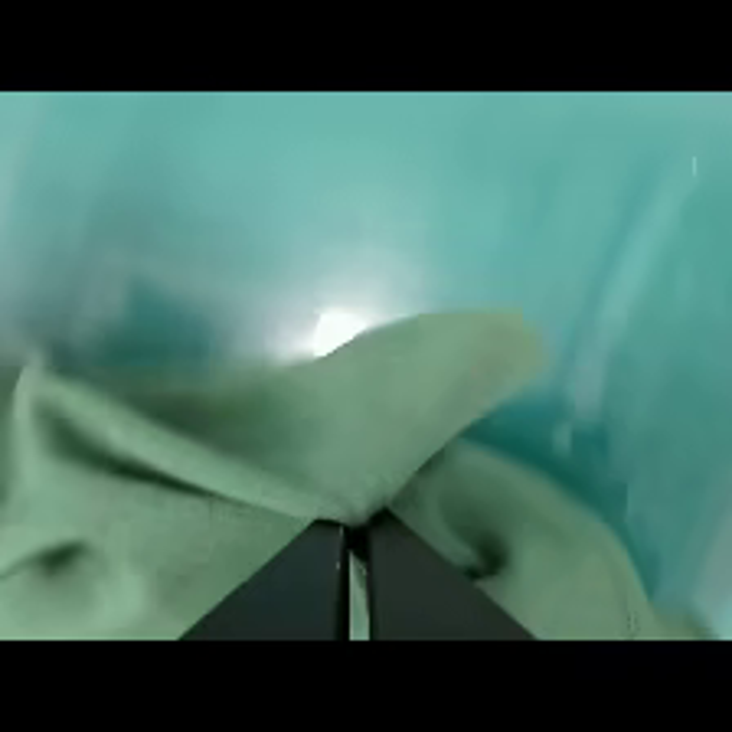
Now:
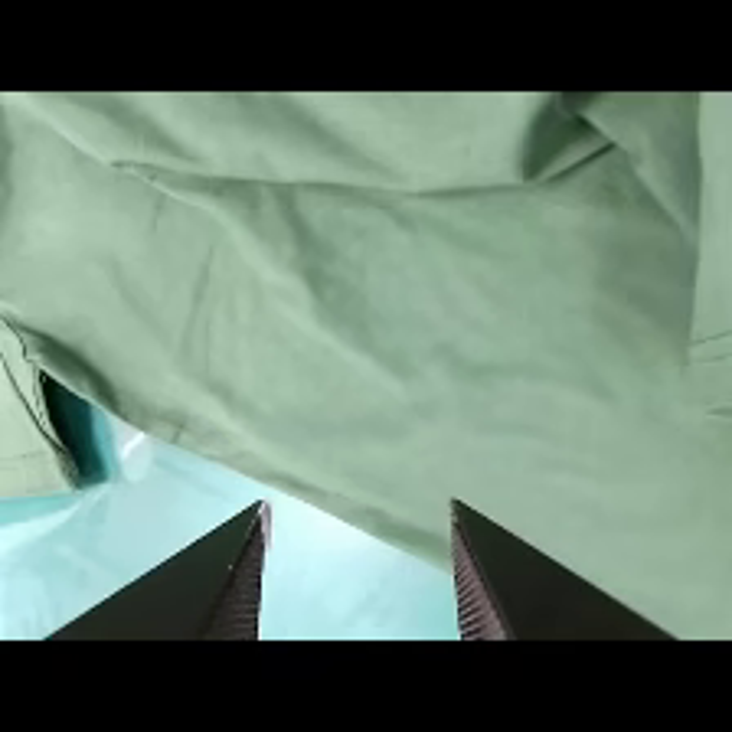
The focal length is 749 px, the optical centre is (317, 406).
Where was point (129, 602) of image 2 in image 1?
on the gripper
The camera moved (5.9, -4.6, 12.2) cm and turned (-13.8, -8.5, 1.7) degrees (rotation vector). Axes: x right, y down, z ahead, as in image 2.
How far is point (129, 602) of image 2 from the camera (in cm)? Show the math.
In image 1: it moves with the camera, so can't triangulate
Depth ≈ 11.7 cm
